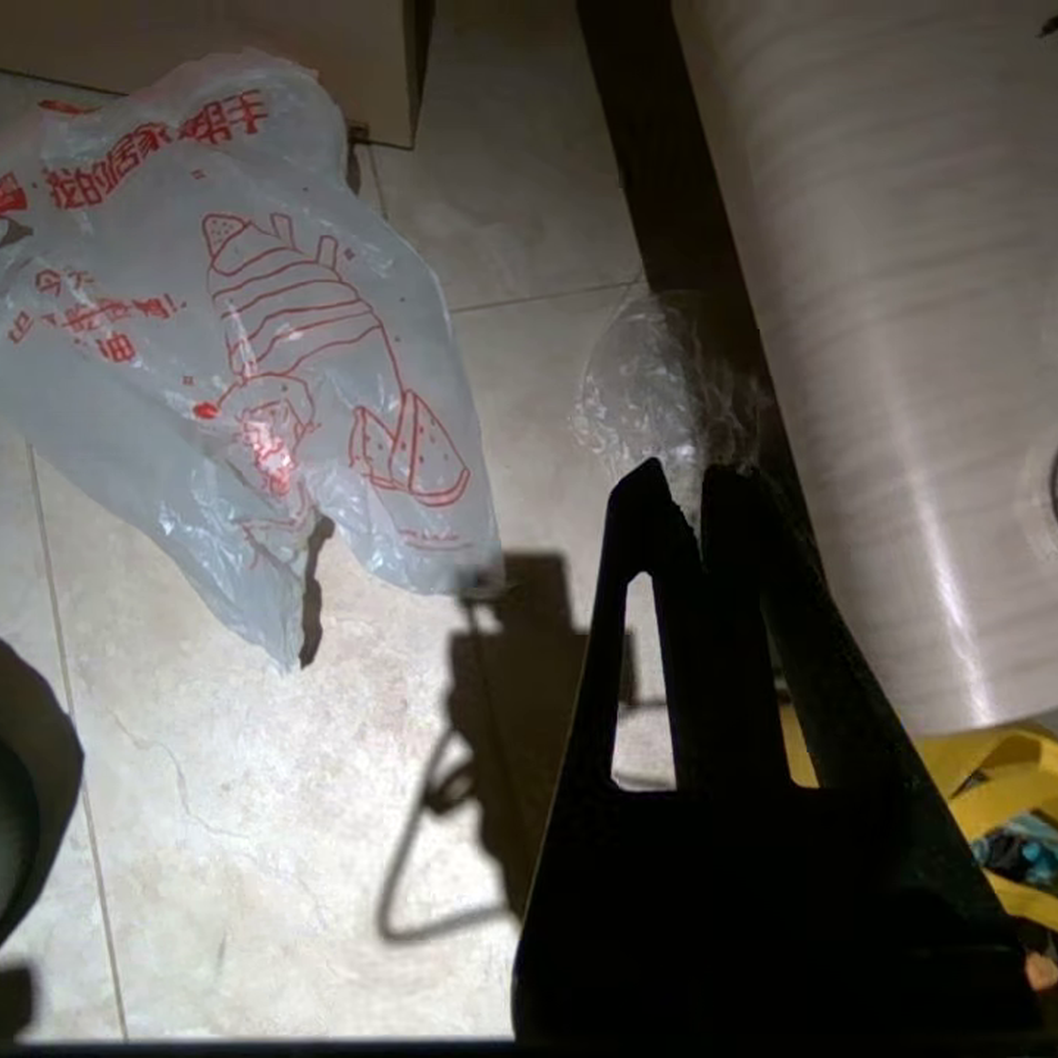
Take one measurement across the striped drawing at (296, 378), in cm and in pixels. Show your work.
Physical span ≈ 12.9 cm
Edges: (227, 419), (384, 327)
Span in pixels = √((384 - 227)² + (419 - 327)²) = 182 px
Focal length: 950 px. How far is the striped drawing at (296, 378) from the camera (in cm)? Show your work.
Distance from the camera = focal length · physical span / span in pixels = 950 · 12.9 / 182 = 67.3 cm
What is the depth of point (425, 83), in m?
0.838
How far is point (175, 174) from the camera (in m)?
0.673
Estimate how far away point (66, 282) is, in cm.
66.1
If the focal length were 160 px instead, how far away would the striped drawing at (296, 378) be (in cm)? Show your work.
Distance from the camera = focal length · physical span / span in pixels = 160 · 12.9 / 182 = 11.3 cm
